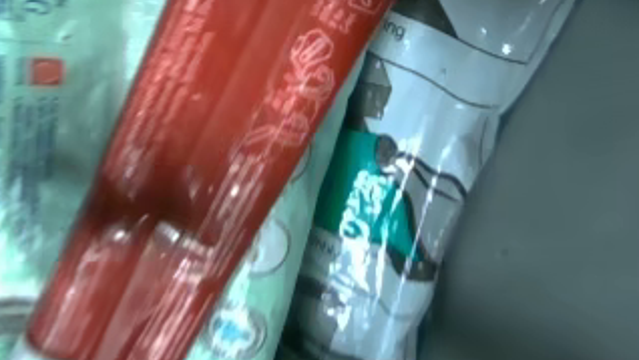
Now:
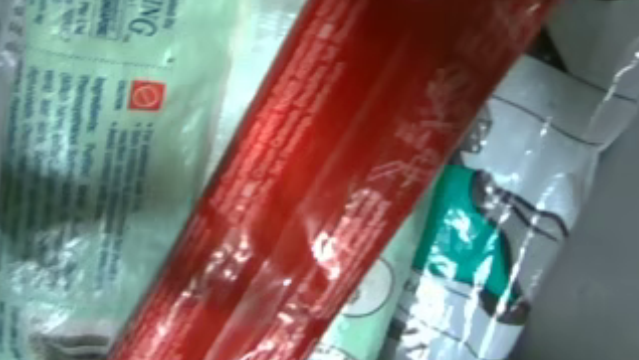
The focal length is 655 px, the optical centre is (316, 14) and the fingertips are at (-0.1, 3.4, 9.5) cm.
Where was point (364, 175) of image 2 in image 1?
[240, 140]
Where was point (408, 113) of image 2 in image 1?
[275, 79]
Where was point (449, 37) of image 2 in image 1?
[305, 5]
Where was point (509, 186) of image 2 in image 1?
[410, 149]
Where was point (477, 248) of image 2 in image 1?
[384, 210]
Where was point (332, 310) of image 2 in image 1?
[224, 267]
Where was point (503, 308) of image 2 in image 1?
[410, 266]
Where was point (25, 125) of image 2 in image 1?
out of view
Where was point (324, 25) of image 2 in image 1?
out of view
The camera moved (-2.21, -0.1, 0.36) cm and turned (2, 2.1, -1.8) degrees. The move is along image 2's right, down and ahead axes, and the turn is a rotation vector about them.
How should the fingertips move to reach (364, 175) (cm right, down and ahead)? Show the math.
Match in image 1: (240, 140)
Lens distortion: small
With the camera's turn undone = (240, 140) rotated by (-2, -2.1, 1.8) degrees = (211, 162)
Shift in x = 211 - 364 = -153 px
Pixels from centre = 211 - 316 = -105 px
Depth = (focal length · move right - pixels from centre · move ahead) / shift = (655 · (-2.21) - (-105) · 0.36) / (-153) = (-1447.55 - (-37.8)) / (-153) = -1409.75 / (-153) = 9.2 cm
Right of the camera = (x - centre x) · depth / focal length = (364 - 316) · 9.2 / 655 = 0.7 cm
Down from the camera = (y - centre y) · depth / focal length = (175 - 14) · 9.2 / 655 = 2.3 cm
Offset = (right, down, depth) - fingertips = (0.7, 2.3, 9.2) - (-0.1, 3.4, 9.5) = (0.8, -1.1, -0.3) cm
If I closed now, would that point be between the fingertips? maybe
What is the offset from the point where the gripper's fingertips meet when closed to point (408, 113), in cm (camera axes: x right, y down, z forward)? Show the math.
Match in image 1: (275, 79)
Lens distortion: small
With the camera's turn undone = (275, 79) rotated by (-2, -2.1, 1.8) degrees = (248, 101)
Shift in x = 248 - 408 = -160 px
Pixels from centre = 248 - 316 = -68 px
Depth = (focal length · move right - pixels from centre · move ahead) / shift = (655 · (-2.21) - (-68) · 0.36) / (-160) = (-1447.55 - (-24.48)) / (-160) = -1423.07 / (-160) = 8.9 cm
Right of the camera = (x - centre x) · depth / focal length = (408 - 316) · 8.9 / 655 = 1.3 cm
Down from the camera = (y - centre y) · depth / focal length = (113 - 14) · 8.9 / 655 = 1.3 cm
Offset = (right, down, depth) - fingertips = (1.3, 1.3, 8.9) - (-0.1, 3.4, 9.5) = (1.4, -2.1, -0.6) cm
If I closed now, would that point be between the fingertips? no
